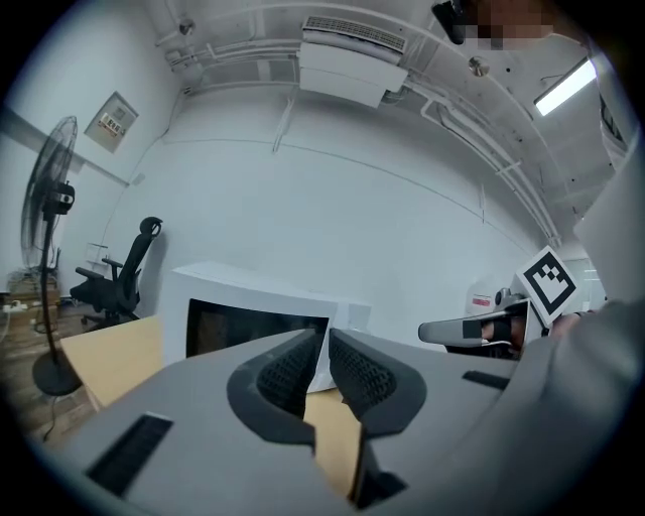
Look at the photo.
[request] In this picture, how far from the camera is the point at (221, 133)?
[reply] about 1.28 m
[request] what is distance of the point at (342, 222) to the camera
[reply] about 1.32 m
[request] distance from camera to the point at (398, 224)?
[reply] about 1.38 m
